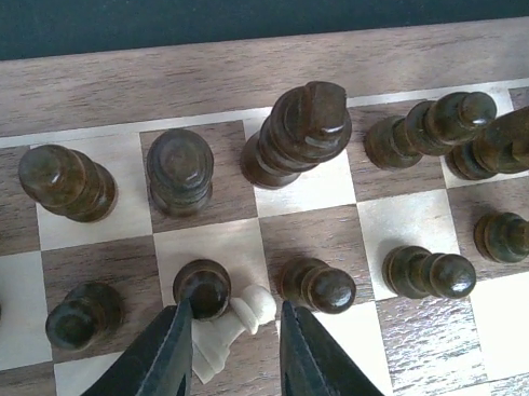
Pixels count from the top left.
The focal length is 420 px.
Query: how far the chessboard located at x=482, y=366 from gripper fingers
Round it.
Result: Approximately 0.08 metres.
